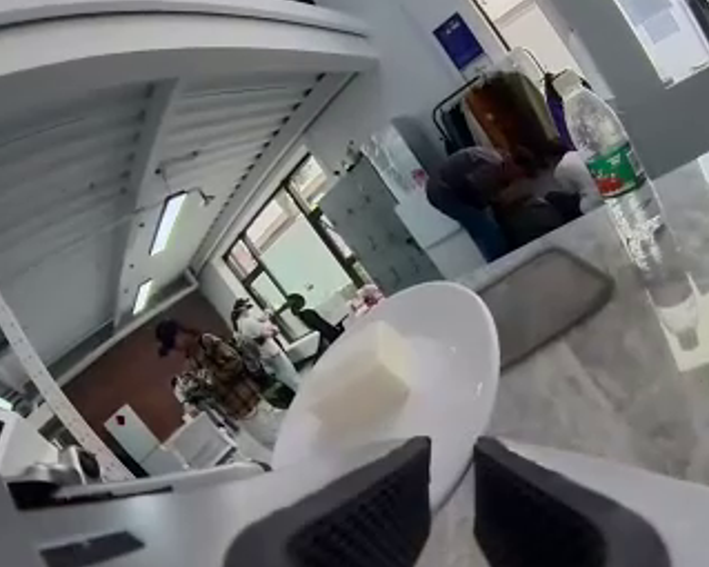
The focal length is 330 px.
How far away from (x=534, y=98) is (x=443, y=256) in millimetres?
1594

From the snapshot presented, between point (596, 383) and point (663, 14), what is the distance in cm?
344.1

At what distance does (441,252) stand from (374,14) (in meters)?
2.441

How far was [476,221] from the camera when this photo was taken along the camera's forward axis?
2019 millimetres

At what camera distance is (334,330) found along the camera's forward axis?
3.206m

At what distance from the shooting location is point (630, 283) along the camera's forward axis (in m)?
0.272

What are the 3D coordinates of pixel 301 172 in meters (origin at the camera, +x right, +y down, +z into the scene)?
(-0.750, -1.473, 4.466)

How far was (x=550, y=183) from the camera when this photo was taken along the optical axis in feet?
7.619

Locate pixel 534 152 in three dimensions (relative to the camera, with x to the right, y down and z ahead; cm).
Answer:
(137.4, -105.4, 224.8)

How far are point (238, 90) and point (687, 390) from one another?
3.382m

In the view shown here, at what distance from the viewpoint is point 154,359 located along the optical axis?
16.707 feet

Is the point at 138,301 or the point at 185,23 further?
the point at 138,301

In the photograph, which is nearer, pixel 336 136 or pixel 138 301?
pixel 336 136

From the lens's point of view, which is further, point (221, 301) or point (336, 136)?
point (221, 301)

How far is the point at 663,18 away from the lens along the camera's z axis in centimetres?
149.5

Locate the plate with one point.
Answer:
(443, 343)

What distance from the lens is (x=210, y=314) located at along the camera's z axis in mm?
5706

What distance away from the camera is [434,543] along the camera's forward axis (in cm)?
18.4
